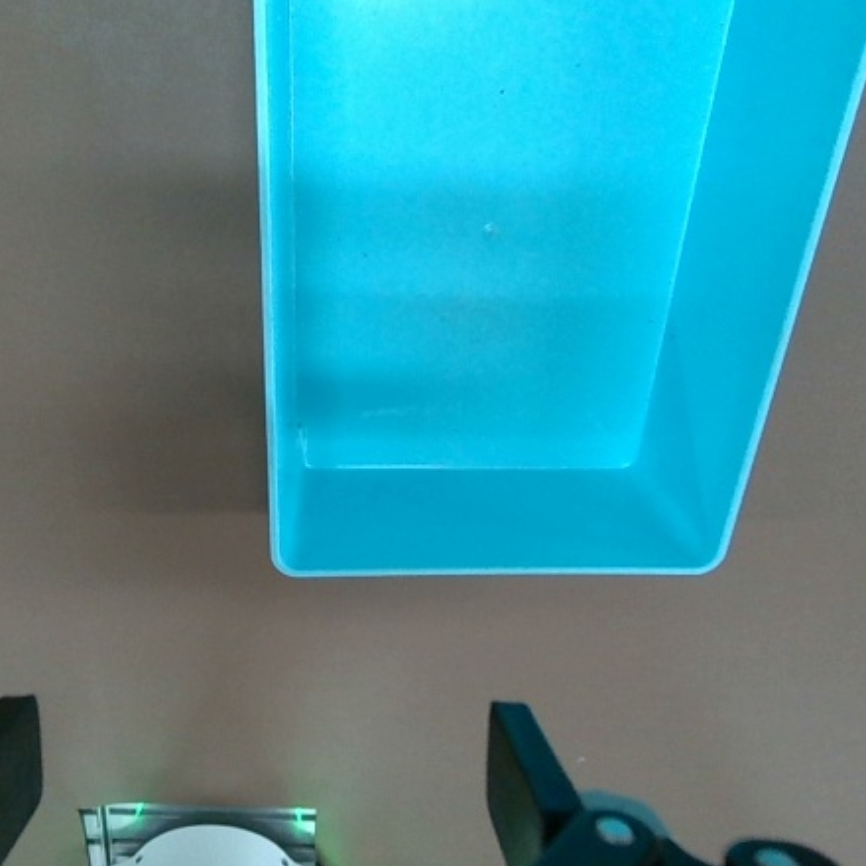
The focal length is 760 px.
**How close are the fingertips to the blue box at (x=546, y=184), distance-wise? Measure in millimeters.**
341 millimeters

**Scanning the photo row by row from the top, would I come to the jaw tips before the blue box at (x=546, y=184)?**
no

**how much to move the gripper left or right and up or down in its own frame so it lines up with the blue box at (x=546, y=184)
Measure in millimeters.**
134 millimeters right, 170 millimeters up

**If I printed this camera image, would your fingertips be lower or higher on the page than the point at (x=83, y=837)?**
higher

